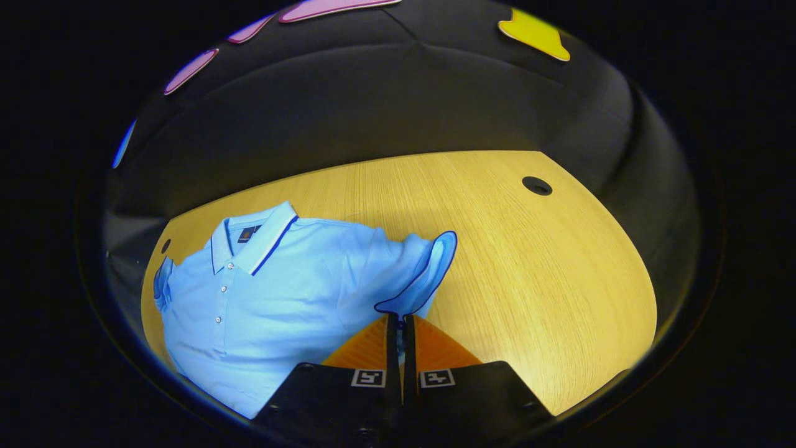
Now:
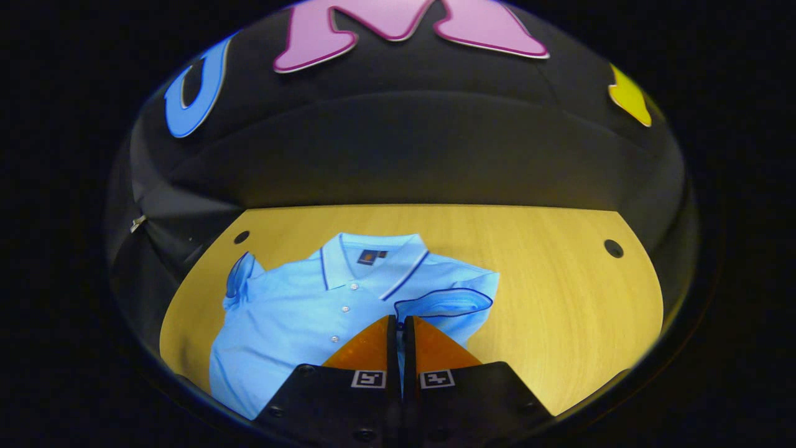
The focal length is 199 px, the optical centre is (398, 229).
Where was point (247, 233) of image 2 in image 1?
[169, 240]
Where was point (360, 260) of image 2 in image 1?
[240, 239]
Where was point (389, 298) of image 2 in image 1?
[258, 272]
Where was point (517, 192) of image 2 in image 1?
[401, 140]
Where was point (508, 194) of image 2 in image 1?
[390, 144]
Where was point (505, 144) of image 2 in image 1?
[366, 89]
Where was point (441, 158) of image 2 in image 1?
[302, 120]
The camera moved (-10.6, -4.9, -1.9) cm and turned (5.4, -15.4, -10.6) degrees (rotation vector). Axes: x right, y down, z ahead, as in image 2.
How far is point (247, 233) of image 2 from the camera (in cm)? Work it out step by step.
Same point in image 1: (169, 240)
Lens distortion: too large to triangulate
Depth ≈ 38.7 cm
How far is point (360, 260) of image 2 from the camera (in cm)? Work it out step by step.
Same point in image 1: (240, 239)
Lens distortion: too large to triangulate
Depth ≈ 29.9 cm
